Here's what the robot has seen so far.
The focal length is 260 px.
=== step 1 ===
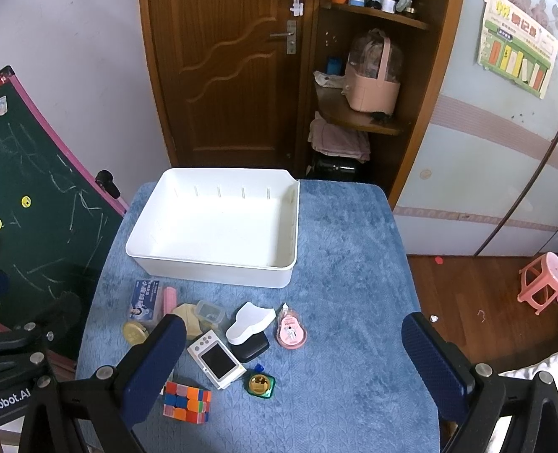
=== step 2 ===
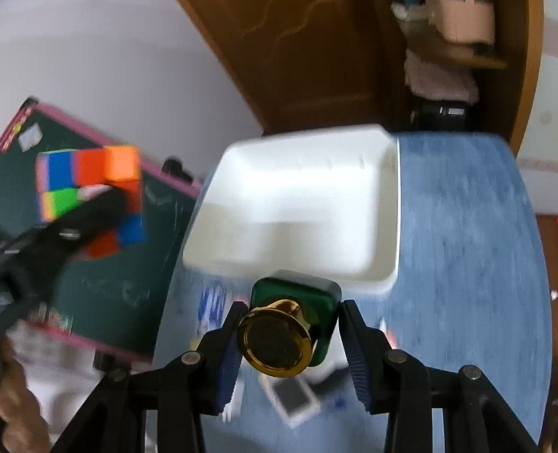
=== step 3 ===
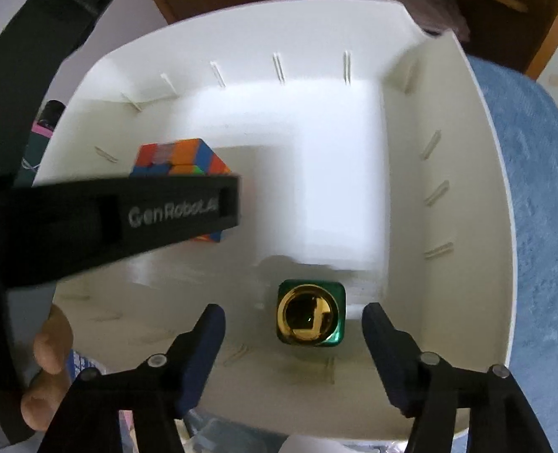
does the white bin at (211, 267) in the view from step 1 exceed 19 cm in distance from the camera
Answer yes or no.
yes
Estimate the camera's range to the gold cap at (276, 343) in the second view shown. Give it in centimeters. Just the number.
9.4
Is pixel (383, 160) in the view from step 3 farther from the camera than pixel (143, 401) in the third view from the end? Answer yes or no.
yes
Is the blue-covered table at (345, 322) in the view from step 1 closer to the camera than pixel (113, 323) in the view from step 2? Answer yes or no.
yes
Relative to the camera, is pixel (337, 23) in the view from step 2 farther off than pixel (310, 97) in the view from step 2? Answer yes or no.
no
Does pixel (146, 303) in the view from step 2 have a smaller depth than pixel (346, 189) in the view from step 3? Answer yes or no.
no
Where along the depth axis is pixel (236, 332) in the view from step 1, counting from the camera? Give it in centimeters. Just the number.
35.6
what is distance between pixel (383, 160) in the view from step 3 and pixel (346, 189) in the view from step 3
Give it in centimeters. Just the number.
3.7
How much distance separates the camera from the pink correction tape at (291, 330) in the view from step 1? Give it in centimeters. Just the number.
37.8
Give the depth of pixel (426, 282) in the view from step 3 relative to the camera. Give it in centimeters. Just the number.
13.6
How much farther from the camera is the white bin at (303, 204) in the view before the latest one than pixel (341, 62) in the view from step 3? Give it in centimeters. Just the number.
26.4
